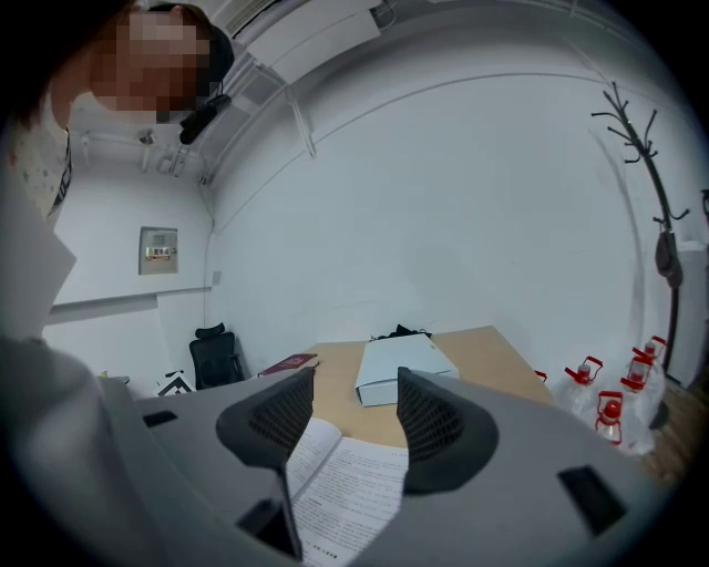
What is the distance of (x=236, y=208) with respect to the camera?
1416 mm

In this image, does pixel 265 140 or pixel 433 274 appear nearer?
pixel 433 274

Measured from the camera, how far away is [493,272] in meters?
0.600

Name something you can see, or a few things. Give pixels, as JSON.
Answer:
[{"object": "open book", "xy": [349, 488]}]

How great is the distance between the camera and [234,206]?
4.705 feet

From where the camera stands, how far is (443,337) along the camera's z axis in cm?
66.5

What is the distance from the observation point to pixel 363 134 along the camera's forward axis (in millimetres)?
794

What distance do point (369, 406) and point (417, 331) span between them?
49.9cm

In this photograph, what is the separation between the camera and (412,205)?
73.1cm

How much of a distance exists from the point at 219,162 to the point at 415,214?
93.88 inches

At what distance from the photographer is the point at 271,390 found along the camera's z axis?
0.070 m

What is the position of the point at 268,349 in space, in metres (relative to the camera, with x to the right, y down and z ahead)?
(-0.756, 0.566, 1.319)

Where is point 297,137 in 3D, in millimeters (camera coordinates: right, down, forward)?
(-445, -1142, 1011)

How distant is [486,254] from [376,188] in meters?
0.621

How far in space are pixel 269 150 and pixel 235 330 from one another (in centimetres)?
185.2

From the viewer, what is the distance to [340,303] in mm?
951

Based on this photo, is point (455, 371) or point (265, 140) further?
point (265, 140)

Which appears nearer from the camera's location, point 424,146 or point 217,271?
point 424,146
